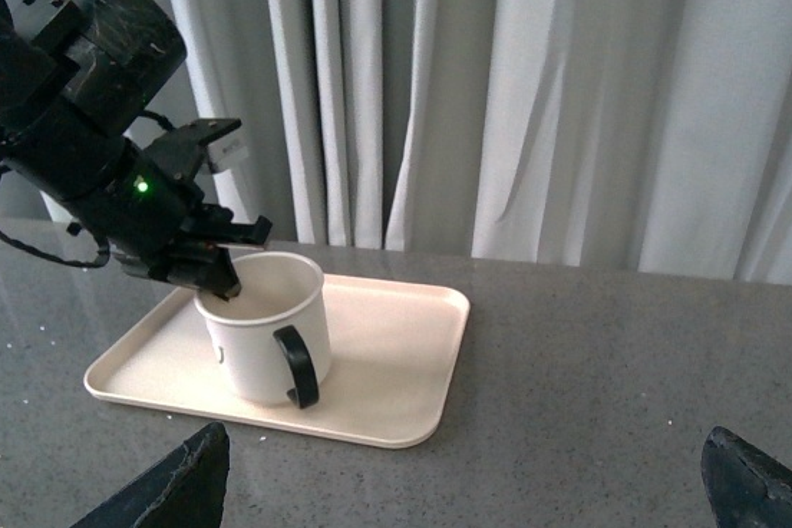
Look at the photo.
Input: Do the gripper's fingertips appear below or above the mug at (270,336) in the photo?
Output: below
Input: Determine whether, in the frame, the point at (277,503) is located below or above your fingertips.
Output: below
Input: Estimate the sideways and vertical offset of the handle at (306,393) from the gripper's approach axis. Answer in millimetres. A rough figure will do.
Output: 92 to the left, 191 down
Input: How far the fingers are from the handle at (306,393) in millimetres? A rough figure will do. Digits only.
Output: 333
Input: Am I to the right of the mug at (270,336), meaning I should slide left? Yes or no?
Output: yes
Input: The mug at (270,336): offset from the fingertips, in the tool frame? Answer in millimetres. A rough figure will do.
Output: 114 to the left, 147 down, 266 forward
